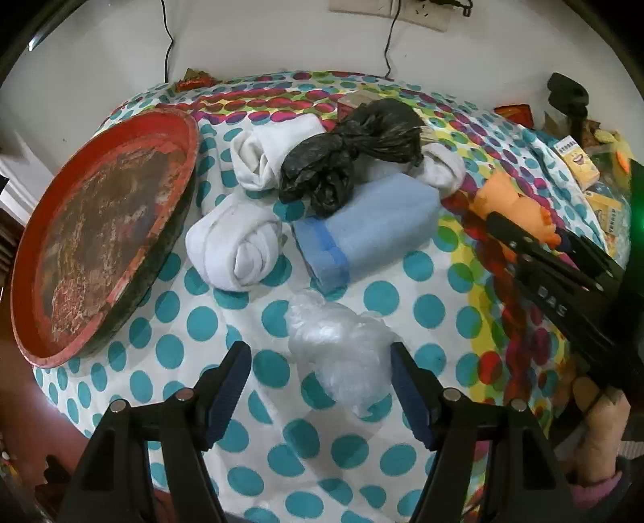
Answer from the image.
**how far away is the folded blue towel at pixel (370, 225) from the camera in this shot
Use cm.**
14.0 cm

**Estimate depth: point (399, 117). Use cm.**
16.1 cm

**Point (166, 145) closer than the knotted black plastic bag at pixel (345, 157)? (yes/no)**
no

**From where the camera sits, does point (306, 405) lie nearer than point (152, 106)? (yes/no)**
yes

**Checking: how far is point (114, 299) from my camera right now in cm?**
11.8 cm

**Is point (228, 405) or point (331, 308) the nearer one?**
point (228, 405)

